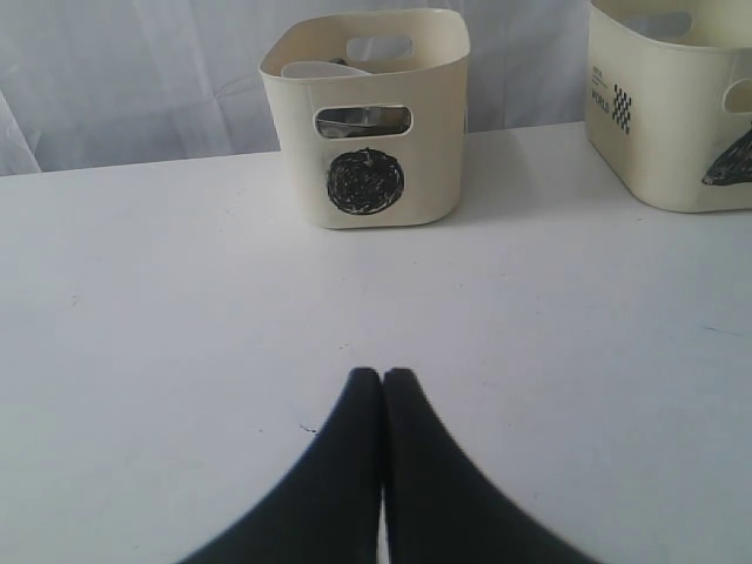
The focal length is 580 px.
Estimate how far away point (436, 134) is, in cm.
47.0
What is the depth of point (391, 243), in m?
0.507
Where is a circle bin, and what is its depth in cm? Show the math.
Location: (384, 176)
Opposite edges: (275, 125), (464, 113)
Size in the image = √((464 − 275)² + (125 − 113)²) = 189 px
True size ≈ 15.6 cm
Depth = focal length × true size ÷ size in the image = 580 × 15.6 ÷ 189 = 47.9 cm
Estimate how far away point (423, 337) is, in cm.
39.5
